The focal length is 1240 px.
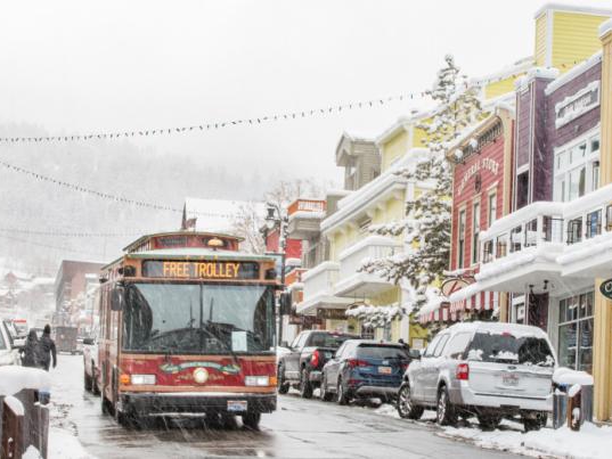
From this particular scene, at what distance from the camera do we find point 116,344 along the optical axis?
64.3 ft

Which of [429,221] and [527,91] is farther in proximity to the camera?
[429,221]

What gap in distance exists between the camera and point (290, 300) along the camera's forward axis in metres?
19.0

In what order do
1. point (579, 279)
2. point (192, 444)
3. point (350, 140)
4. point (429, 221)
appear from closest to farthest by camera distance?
1. point (192, 444)
2. point (579, 279)
3. point (429, 221)
4. point (350, 140)

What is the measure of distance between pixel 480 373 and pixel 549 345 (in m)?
1.37

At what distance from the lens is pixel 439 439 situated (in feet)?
61.4

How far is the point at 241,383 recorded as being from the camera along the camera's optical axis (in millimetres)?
18790

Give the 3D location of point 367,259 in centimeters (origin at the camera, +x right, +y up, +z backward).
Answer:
(190, -91, -3805)

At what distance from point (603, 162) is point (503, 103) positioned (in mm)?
6887

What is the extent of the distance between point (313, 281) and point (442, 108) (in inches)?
732

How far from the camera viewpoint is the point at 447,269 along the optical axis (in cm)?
3915

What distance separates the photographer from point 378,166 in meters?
57.3

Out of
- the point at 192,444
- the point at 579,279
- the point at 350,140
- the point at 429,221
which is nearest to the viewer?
the point at 192,444

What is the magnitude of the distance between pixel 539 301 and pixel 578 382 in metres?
12.0

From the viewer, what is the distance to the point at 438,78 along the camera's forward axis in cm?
3813

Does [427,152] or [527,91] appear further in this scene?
[427,152]

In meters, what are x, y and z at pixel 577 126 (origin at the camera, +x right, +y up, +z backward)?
(6.21, 2.35, -28.23)

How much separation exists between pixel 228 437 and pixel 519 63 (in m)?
28.4

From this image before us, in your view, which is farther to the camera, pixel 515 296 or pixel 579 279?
pixel 515 296

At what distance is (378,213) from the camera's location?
49260mm

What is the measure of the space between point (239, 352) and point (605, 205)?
7919mm

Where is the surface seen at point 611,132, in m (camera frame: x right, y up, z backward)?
(6.37, 2.02, -25.72)

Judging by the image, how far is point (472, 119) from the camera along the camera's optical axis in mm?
39740
